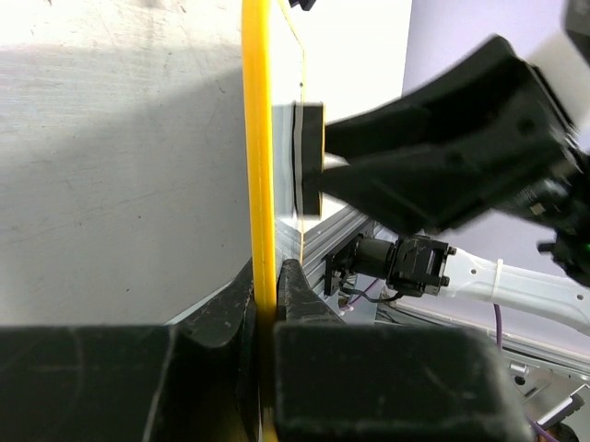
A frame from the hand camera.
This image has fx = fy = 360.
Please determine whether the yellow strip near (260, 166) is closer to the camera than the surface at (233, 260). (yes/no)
Yes
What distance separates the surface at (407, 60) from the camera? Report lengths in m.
~0.724 m
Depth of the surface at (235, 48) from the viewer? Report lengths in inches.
~10.4 in
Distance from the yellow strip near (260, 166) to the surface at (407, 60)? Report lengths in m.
~0.758 m
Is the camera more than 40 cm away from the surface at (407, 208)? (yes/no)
No
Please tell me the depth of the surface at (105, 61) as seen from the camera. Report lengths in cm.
~18.0 cm
